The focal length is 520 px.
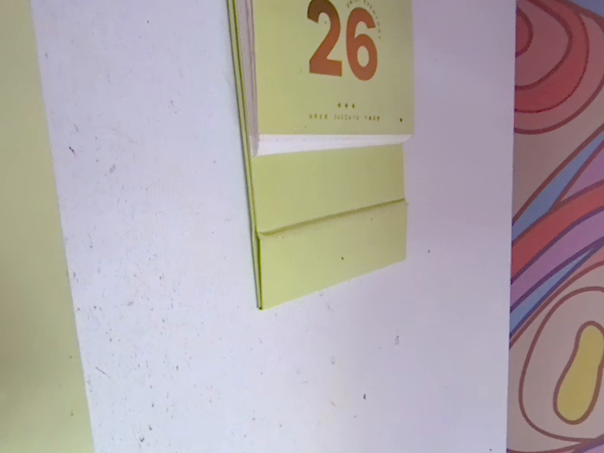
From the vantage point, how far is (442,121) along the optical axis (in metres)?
0.452

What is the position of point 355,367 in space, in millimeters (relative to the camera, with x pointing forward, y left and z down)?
(350, -32, 86)

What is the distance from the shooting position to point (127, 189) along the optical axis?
213mm

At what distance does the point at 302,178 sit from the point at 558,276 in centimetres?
38.1

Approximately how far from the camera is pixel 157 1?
233 millimetres

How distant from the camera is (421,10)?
0.426 metres

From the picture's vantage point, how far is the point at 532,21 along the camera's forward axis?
0.623 m

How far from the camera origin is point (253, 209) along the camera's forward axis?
0.276 m

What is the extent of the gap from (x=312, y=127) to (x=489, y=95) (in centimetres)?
25.8

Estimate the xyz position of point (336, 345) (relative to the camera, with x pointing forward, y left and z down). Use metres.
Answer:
(0.333, -0.019, 0.070)

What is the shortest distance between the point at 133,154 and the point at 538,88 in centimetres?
49.9

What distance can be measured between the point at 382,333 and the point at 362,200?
0.087 m

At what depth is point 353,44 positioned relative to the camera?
34.5 centimetres

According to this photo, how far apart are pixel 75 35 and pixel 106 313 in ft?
0.339

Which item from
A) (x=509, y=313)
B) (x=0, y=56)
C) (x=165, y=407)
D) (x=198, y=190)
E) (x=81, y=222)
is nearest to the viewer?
(x=0, y=56)

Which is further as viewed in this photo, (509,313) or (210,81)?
(509,313)

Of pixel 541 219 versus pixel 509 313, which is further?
pixel 541 219

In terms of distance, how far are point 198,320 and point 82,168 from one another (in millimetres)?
87

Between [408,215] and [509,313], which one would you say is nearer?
[408,215]

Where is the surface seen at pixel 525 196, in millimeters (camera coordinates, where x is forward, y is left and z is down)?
(618, -210, -21)

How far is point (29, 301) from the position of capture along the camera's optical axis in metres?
0.118

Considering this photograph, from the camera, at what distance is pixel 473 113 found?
49.8cm

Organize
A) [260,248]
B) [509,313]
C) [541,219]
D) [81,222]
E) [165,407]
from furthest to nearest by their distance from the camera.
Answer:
1. [541,219]
2. [509,313]
3. [260,248]
4. [165,407]
5. [81,222]
